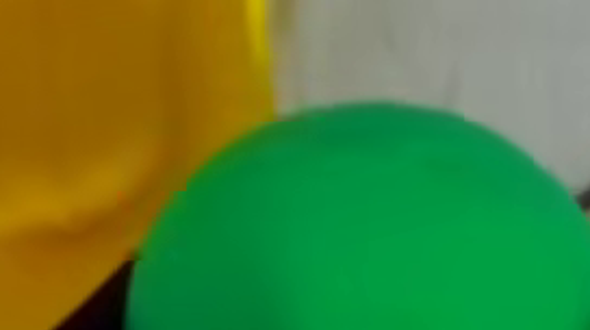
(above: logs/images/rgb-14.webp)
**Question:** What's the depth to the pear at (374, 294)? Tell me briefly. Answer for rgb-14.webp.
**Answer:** Around 93 mm.

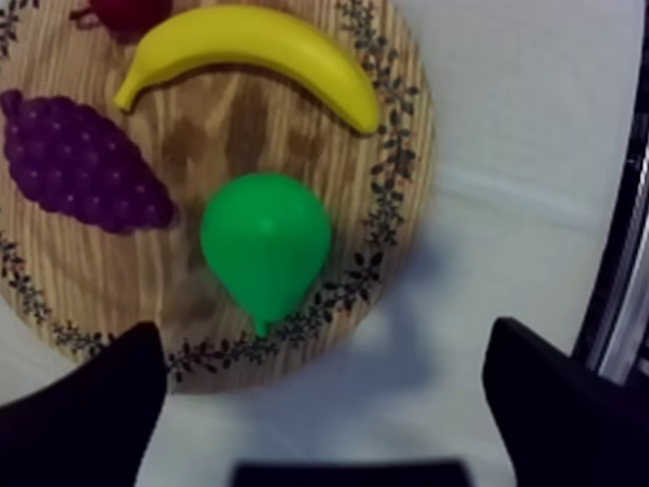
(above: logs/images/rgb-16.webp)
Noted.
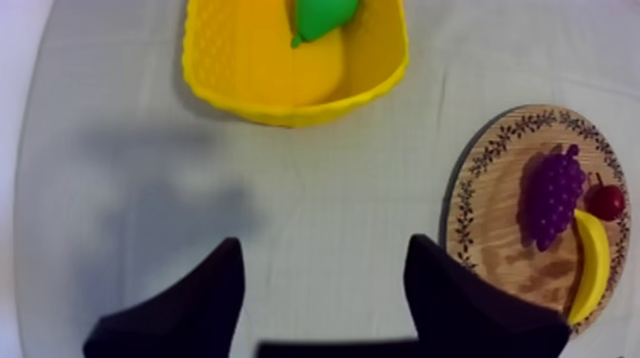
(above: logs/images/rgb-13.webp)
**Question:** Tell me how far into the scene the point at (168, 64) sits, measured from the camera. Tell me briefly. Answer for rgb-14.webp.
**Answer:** Roughly 373 mm.

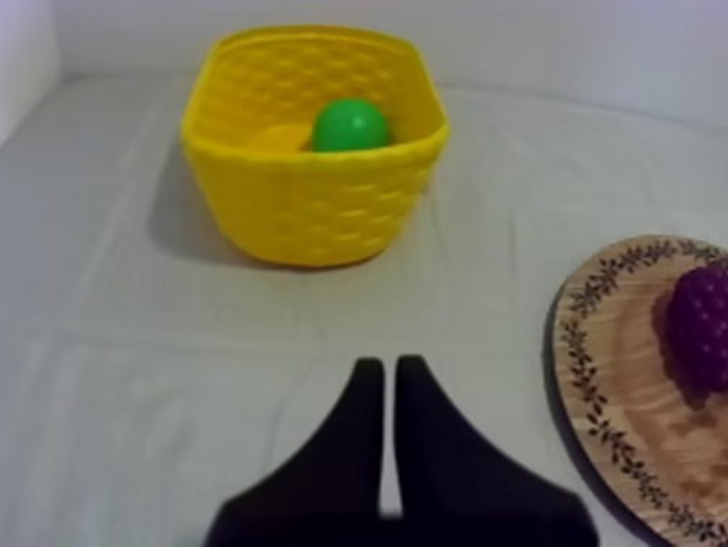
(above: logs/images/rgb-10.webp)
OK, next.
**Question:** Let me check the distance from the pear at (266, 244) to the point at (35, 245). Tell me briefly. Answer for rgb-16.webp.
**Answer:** Estimated: 179 mm.

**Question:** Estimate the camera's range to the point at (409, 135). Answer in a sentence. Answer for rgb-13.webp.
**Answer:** I'd say 413 mm.

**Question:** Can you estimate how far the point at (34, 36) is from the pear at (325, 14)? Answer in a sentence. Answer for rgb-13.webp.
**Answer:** I get 421 mm.

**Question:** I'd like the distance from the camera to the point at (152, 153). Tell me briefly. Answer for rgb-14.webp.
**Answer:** About 376 mm.

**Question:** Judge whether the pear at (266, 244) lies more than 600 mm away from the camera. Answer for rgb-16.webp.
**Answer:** No.

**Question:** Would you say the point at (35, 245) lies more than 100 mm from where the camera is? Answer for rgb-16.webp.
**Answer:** Yes.

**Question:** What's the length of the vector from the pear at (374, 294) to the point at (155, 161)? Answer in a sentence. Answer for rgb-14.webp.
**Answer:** It comes to 294 mm.

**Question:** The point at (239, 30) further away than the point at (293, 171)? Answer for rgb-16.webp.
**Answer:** No.

